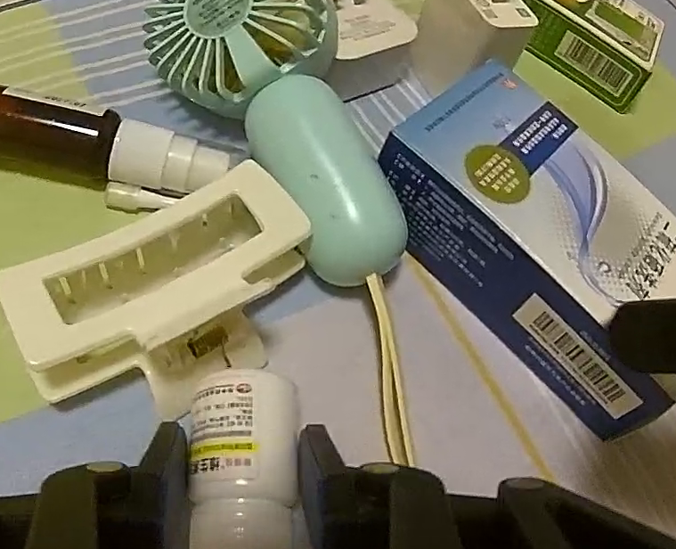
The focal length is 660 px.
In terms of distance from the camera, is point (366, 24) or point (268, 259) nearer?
point (268, 259)

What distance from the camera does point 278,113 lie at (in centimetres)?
19.8

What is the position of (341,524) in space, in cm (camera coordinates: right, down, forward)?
(0.1, 4.0, 10.3)

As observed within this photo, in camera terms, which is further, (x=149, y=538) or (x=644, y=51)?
(x=644, y=51)

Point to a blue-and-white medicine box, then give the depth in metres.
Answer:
[530,255], 0.186 metres

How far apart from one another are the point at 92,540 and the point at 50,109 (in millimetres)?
154

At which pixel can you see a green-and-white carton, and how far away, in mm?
[574, 23], 278 mm

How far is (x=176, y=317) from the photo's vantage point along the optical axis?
0.530 feet

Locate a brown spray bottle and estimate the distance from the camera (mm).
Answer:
(85, 135), 191 mm

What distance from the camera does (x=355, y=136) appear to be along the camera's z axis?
0.201 meters

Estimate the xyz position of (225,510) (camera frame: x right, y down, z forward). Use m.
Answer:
(-0.023, 0.049, 0.132)

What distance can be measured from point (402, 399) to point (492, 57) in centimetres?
13.3

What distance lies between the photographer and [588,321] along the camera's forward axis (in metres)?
0.184

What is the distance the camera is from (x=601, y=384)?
19.4 centimetres

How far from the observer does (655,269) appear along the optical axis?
0.196 metres

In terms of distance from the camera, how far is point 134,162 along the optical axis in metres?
0.197

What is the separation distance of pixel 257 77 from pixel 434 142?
58mm

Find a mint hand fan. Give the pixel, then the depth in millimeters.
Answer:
(263, 68), 199 millimeters

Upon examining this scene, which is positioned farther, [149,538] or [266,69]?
[266,69]

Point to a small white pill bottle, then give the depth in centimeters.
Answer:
(236, 469), 13.7 centimeters

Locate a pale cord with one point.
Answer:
(392,362)

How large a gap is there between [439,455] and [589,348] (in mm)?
55

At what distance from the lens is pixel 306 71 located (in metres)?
0.212
